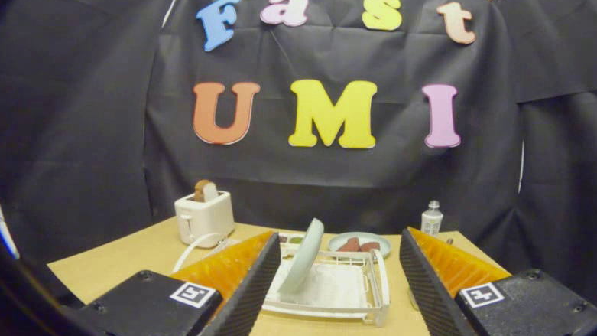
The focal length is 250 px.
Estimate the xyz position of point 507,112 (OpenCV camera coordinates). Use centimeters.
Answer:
(92.1, -25.6, 77.2)

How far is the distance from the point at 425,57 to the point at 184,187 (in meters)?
1.274

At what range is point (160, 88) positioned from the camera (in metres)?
0.990

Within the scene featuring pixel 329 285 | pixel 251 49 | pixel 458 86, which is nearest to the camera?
pixel 329 285

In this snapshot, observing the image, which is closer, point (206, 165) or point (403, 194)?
point (403, 194)

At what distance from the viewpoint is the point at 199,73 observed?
1.009 metres

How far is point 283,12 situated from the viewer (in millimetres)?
918

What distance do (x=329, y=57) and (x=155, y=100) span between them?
0.848m

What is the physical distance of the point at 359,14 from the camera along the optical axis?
34.40 inches

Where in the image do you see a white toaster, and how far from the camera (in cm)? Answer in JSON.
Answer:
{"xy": [203, 217], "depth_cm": 67.8}

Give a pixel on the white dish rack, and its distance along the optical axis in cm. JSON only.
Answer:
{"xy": [336, 287], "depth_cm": 49.7}

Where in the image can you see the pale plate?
(303, 256)

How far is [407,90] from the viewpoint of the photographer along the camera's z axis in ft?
2.918

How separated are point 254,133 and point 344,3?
797mm

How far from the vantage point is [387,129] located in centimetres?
92.1

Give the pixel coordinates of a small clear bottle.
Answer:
[432, 217]

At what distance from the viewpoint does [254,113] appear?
0.994 metres

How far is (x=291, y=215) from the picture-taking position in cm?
102.9

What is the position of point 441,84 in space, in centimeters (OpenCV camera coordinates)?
(59.2, -39.2, 84.9)

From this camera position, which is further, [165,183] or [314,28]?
[165,183]

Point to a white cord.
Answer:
[189, 250]

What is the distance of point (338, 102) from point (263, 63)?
1.242 ft
